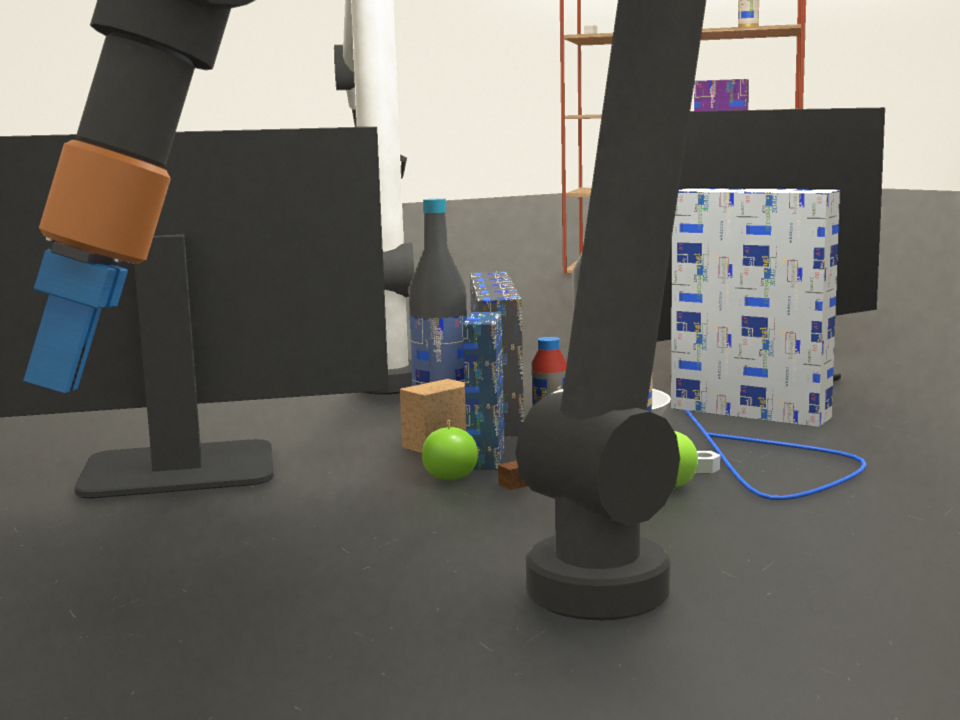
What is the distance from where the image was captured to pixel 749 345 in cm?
151.3

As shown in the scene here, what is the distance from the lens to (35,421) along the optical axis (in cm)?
162.2

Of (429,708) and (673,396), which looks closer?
(429,708)

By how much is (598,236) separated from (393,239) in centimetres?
83.7

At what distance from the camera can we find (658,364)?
6.209 ft

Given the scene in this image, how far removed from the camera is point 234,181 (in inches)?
51.54

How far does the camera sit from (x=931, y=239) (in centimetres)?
370.5

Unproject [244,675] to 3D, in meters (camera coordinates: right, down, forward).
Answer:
(-0.173, 0.232, 0.842)

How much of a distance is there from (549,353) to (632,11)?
0.71 metres

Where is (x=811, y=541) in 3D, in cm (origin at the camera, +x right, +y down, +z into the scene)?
(31.2, 17.1, 107.9)

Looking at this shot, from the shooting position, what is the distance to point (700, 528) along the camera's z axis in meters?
1.12

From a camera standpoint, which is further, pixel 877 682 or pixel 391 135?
pixel 391 135

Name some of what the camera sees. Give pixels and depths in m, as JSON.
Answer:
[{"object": "monitor", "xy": [211, 297], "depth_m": 1.329}, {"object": "box", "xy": [430, 410], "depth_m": 1.396}]

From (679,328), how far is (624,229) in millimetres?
685

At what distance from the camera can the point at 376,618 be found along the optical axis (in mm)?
935

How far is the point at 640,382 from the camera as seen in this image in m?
0.92

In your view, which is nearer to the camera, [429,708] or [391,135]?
[429,708]

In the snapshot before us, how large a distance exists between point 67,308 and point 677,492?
75.1cm
